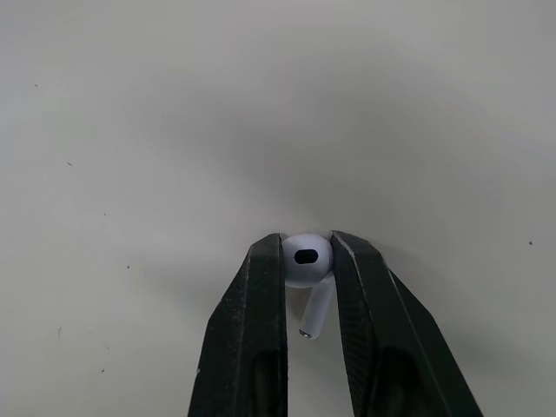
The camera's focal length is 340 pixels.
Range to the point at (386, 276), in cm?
7.2 cm

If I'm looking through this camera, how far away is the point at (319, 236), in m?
0.100 m

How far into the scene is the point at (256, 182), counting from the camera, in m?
0.100 m

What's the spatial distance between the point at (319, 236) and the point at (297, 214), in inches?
0.4 in

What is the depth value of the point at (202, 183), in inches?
4.0 in

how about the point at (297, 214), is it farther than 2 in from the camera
Yes

